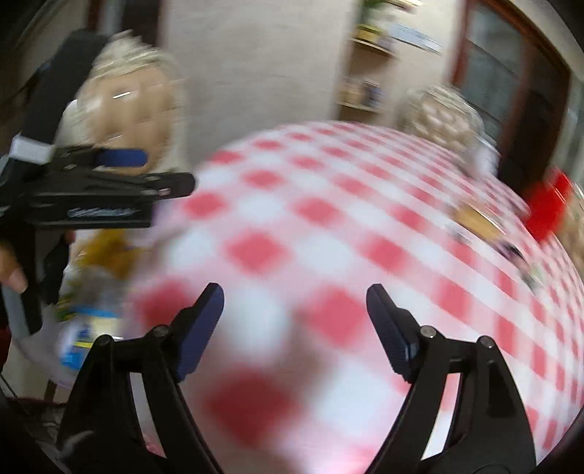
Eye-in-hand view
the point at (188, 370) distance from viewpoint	0.064 m
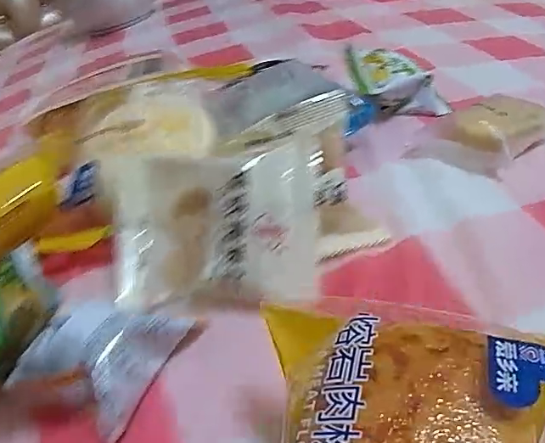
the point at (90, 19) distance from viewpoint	0.624 m
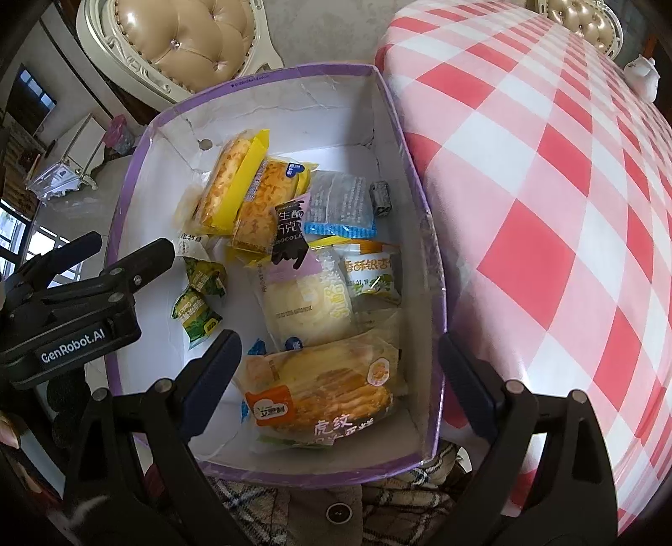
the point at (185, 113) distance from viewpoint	0.207 m
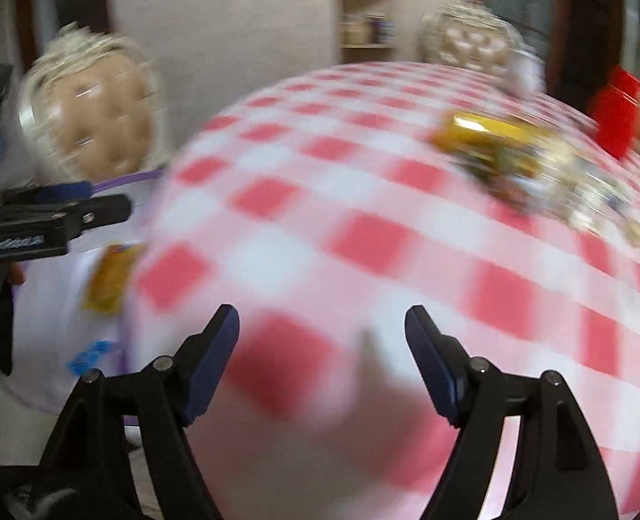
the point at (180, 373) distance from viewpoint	0.071 m
